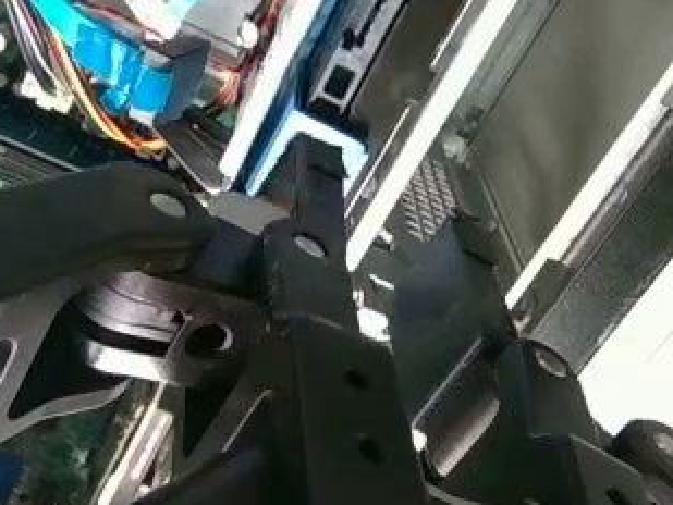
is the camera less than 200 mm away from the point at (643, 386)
No.
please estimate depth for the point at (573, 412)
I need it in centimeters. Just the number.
11.6
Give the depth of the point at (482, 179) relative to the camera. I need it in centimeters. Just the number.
33.9
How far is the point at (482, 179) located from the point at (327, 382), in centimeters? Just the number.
26.2
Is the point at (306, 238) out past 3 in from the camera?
Yes.
